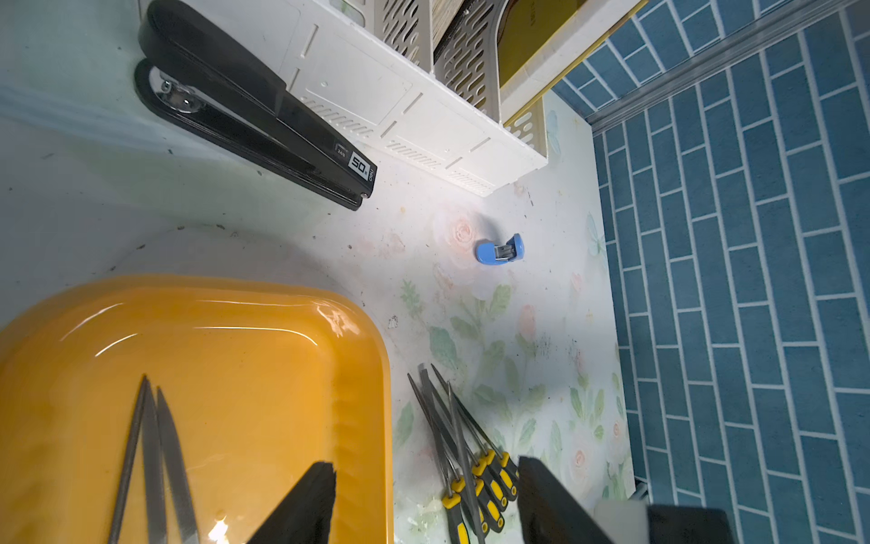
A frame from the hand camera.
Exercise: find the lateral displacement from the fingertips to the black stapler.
That's 10.1 cm left.
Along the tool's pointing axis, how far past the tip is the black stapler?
Close to 14.5 cm.
